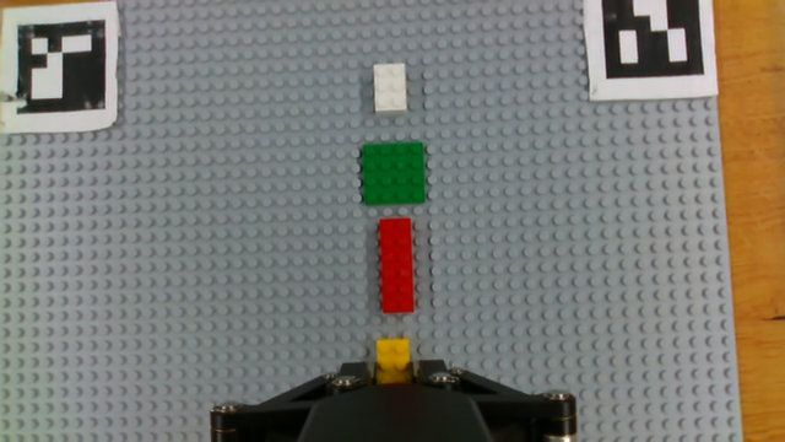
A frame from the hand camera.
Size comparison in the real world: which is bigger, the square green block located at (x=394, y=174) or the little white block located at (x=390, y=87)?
square green block
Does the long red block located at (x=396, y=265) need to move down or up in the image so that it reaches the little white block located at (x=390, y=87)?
up
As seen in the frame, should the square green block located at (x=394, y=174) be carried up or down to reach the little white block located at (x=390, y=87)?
up
